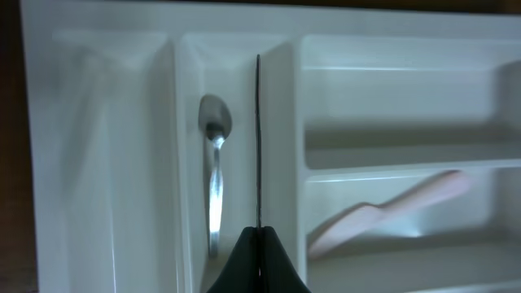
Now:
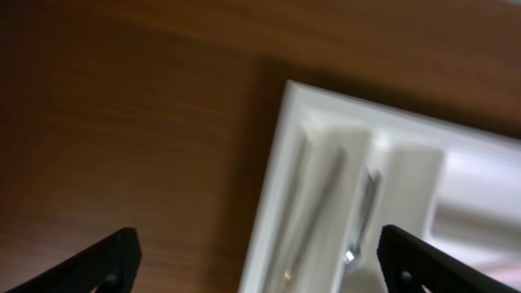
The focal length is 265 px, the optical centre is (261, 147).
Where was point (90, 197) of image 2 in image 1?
out of view
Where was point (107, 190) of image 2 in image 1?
out of view
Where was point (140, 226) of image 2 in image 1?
out of view
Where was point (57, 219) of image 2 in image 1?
out of view
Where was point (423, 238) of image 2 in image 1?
[297, 167]
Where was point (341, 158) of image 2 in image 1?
[166, 91]
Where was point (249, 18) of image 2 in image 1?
out of view
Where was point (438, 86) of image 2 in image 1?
out of view
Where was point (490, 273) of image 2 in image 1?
[423, 186]
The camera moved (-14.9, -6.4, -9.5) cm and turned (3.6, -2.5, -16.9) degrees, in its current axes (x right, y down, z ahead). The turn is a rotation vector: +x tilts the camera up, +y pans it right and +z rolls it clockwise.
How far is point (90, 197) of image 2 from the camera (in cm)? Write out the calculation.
Same point in image 1: out of view, so can't triangulate
Depth ≈ 29.8 cm
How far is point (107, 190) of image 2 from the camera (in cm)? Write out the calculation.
Same point in image 1: out of view, so can't triangulate
Depth ≈ 30.0 cm
